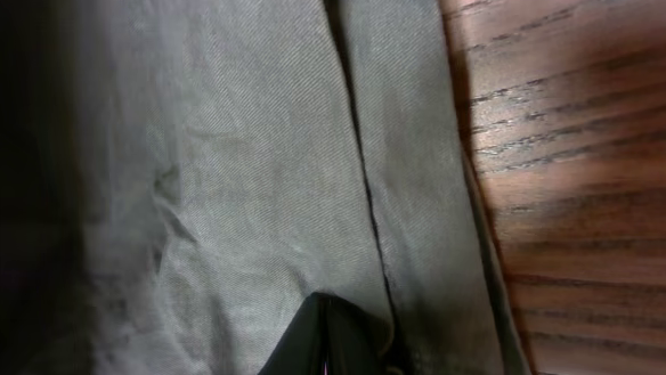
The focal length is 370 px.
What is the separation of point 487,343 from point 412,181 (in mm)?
39

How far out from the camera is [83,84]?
0.123m

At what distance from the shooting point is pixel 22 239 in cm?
15.2

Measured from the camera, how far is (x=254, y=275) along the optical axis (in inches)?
3.98

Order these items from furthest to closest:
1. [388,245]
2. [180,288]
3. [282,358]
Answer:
[180,288], [388,245], [282,358]

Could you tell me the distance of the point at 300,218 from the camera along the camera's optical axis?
0.300 ft

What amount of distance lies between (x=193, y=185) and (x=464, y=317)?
0.079 m

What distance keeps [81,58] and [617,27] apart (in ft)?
0.474

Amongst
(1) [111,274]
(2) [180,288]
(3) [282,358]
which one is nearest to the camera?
(3) [282,358]

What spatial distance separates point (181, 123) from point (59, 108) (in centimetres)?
6.2

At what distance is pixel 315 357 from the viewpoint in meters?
0.065

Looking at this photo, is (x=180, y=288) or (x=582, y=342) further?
(x=180, y=288)

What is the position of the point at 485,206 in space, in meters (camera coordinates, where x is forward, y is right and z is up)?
(0.074, 0.030, -0.004)

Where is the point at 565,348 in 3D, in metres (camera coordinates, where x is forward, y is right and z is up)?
(0.074, 0.046, -0.032)

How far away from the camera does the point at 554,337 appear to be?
7.5cm

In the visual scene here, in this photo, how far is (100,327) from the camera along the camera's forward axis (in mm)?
145

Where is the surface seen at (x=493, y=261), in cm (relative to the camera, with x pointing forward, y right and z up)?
(7.6, 3.3, -1.5)

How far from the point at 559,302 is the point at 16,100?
19.0 cm

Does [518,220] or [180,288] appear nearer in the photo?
[518,220]

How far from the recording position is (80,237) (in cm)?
13.8

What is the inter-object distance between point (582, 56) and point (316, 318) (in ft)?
0.225

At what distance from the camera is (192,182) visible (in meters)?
0.106
